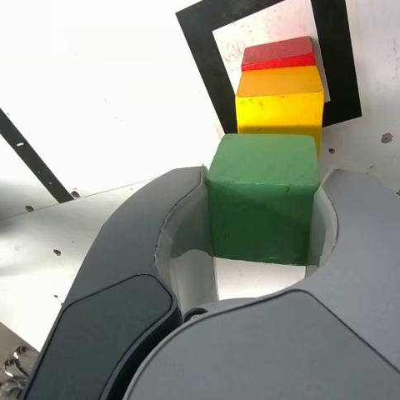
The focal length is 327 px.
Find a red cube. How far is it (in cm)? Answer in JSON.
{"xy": [278, 54], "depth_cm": 18.5}
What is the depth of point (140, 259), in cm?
8.0
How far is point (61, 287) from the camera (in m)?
0.429
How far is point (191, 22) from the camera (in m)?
0.207
